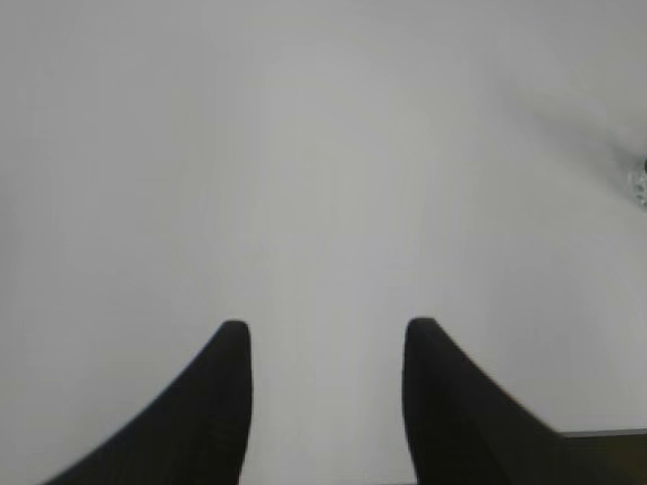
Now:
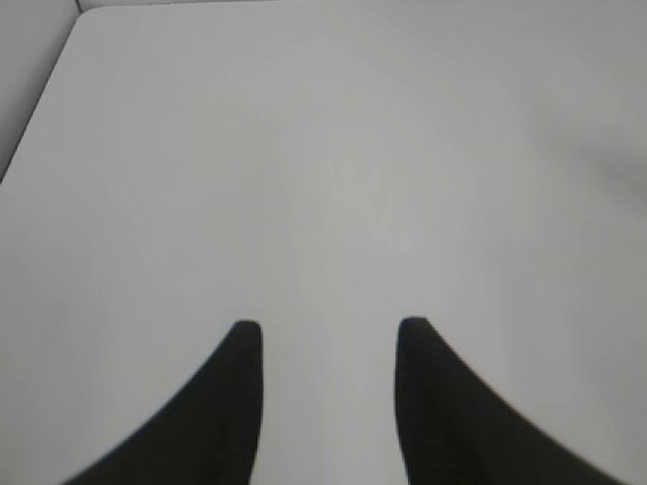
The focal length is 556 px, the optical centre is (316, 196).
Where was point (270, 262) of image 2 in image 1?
[238, 204]
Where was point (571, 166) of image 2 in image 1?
[532, 132]
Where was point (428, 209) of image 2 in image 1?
[397, 163]
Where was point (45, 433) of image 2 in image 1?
[2, 363]
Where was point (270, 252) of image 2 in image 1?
[238, 194]
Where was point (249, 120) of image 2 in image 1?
[218, 54]
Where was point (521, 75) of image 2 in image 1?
[491, 37]
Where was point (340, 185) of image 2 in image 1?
[311, 131]
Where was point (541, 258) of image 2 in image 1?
[498, 219]
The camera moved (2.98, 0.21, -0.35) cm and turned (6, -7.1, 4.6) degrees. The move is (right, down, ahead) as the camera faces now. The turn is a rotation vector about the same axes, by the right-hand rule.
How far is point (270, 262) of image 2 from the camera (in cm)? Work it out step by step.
Match in image 1: (238, 204)
Lens distortion: small
Corrected for the turn = (238, 204) rotated by (-6, 7.1, -4.6) degrees = (310, 266)
Disparity in x = 310 − 270 = 40 px
Pixels from centre = 310 − 316 = -6 px
Depth = (focal length × move right − pixels from centre × move ahead) ÷ disparity = (556 × 2.98 − (-6) × (-0.35)) ÷ 40 = (1656.88 − 2.1) ÷ 40 = 1654.78 ÷ 40 = 41.4 cm
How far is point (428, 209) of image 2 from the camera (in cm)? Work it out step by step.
Match in image 1: (397, 163)
Lens distortion: small
Corrected for the turn = (397, 163) rotated by (-6, 7.1, -4.6) degrees = (468, 212)
Disparity in x = 468 − 428 = 40 px
Pixels from centre = 468 − 316 = 152 px
Depth = (focal length × move right − pixels from centre × move ahead) ÷ disparity = (556 × 2.98 − 152 × (-0.35)) ÷ 40 = (1656.88 − (-53.2)) ÷ 40 = 1710.08 ÷ 40 = 42.8 cm
